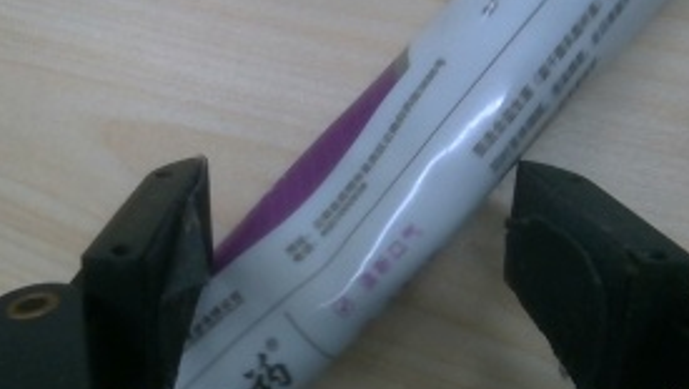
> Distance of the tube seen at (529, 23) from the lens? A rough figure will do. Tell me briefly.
The camera sees the tube seen at (529, 23) at a depth of 10 cm.
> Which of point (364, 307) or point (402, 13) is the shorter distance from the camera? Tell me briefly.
Between point (364, 307) and point (402, 13), the lens is nearest to point (364, 307).
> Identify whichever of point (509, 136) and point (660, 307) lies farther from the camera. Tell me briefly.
Of point (509, 136) and point (660, 307), the more distant from the viewpoint is point (509, 136).
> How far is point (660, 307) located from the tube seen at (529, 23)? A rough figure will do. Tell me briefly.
The tube seen at (529, 23) lies at a distance from point (660, 307) of about 6 cm.
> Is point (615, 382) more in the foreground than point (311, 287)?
Yes.
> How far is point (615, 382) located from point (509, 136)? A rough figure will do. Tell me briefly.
Point (509, 136) lies at a distance from point (615, 382) of about 5 cm.
